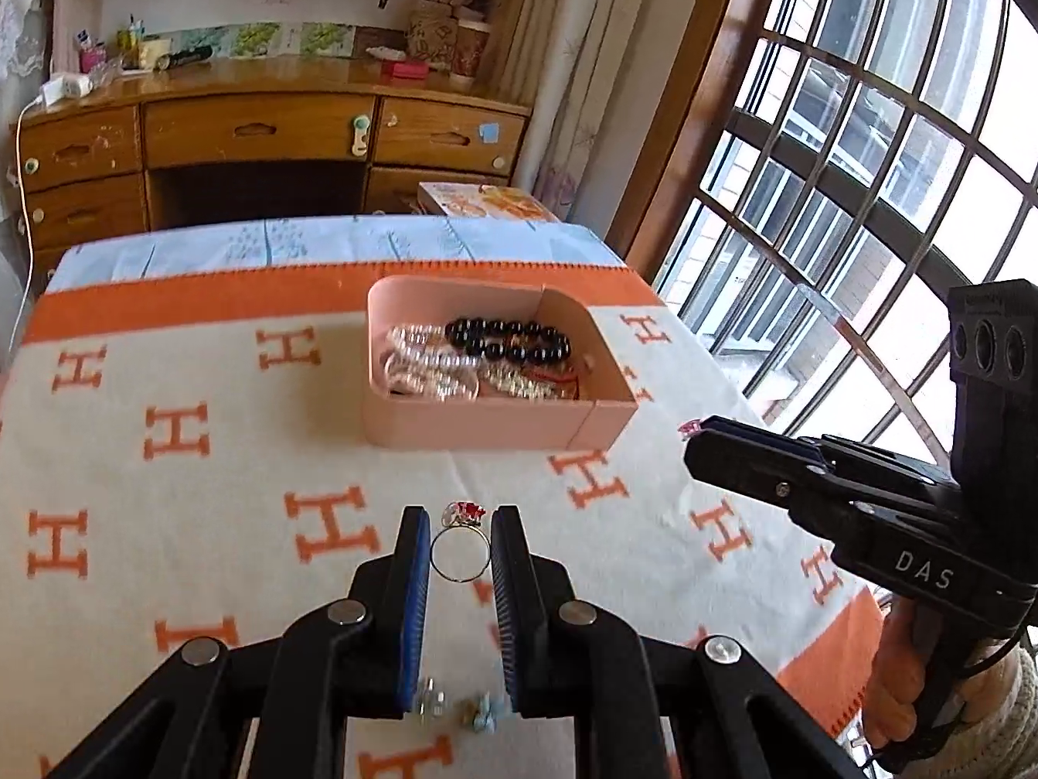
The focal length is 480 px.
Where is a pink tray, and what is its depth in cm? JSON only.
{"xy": [396, 420], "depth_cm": 28.3}
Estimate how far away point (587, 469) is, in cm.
32.3
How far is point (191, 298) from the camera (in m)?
0.362
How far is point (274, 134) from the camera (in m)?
0.820
